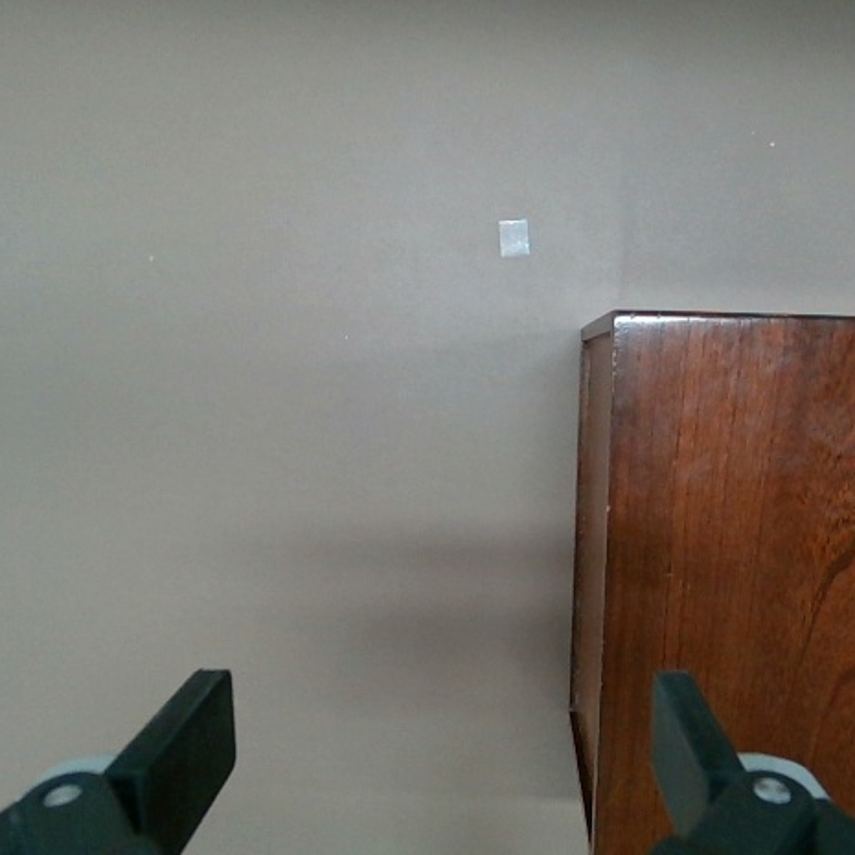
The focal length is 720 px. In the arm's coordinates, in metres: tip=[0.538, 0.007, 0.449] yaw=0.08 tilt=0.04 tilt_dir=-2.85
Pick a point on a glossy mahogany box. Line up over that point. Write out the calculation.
Glossy mahogany box: at (824, 580)
Going straight down, the gripper lands at: (498, 441)
Offset right in the image ≈ 0.193 m
Offset up in the image ≈ -0.057 m
Image right, in the arm's axes = (cos(yaw), sin(yaw)) = (cos(0.08), sin(0.08)) = (0.997, 0.080)
Image up, in the arm's axes = (-sin(yaw), cos(yaw)) = (-0.080, 0.997)
Move = offset right × image right + offset up × image up = 0.193 × (0.997, 0.080) + (-0.057) × (-0.080, 0.997) = (0.197, -0.041) m
New position = tip + move = (0.538, 0.007) + (0.197, -0.041) = (0.735, -0.034) m
Length of the move = √(0.197² + (-0.041)²) = 0.201 m
Already lined up (within 0.02 m)? 0.201 ≥ 0.02, so no
